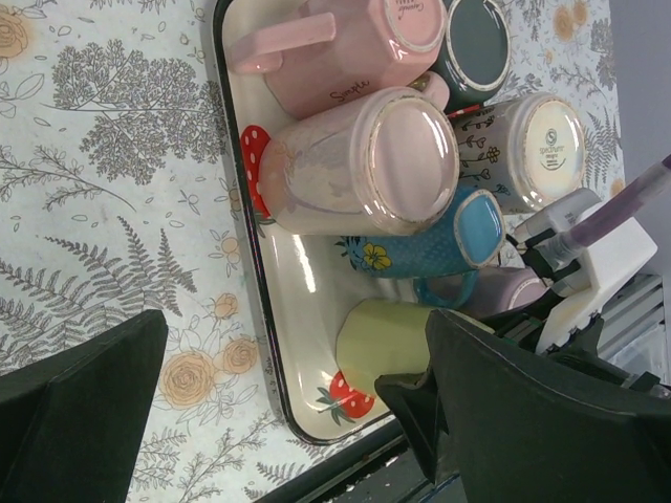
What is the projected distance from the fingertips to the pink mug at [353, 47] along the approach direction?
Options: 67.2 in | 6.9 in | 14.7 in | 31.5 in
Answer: 6.9 in
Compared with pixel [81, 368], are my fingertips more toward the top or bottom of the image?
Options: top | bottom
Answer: top
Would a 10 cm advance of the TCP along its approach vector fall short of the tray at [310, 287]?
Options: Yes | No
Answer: Yes
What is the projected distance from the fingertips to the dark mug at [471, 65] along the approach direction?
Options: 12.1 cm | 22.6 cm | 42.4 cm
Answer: 22.6 cm
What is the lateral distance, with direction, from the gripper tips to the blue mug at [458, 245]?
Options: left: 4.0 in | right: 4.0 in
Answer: right: 4.0 in
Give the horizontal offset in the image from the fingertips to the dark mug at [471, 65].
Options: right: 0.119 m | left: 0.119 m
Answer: right: 0.119 m
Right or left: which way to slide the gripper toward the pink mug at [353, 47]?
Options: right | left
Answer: right
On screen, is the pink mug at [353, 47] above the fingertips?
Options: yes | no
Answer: yes
